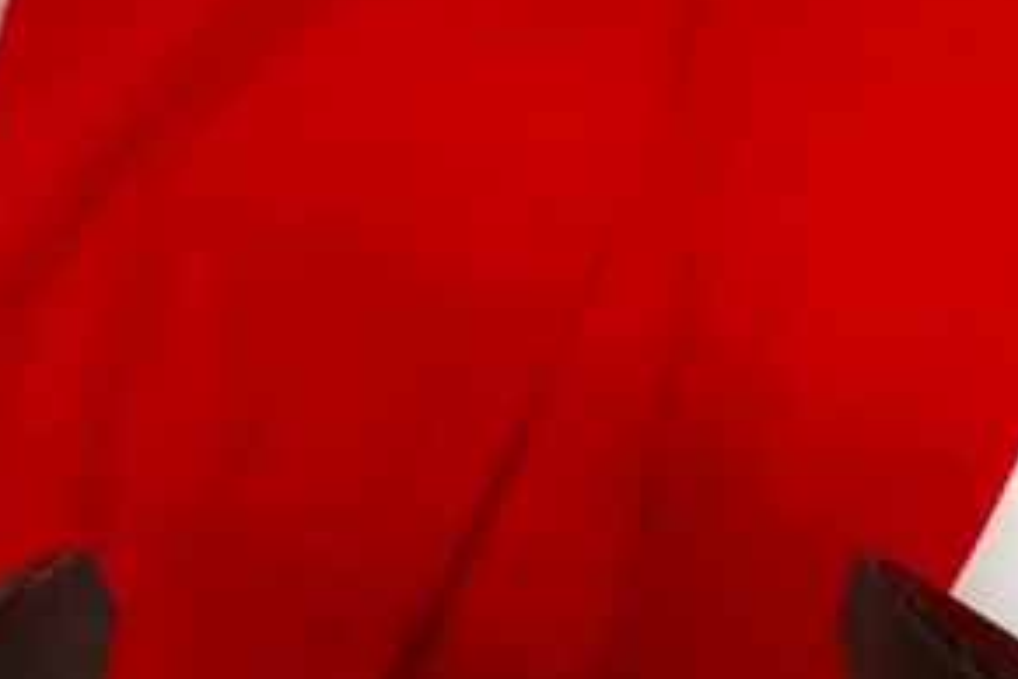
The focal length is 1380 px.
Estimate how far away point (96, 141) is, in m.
0.26
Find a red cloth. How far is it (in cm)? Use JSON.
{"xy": [610, 61], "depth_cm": 25.0}
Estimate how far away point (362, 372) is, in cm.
26.5
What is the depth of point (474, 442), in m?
0.27
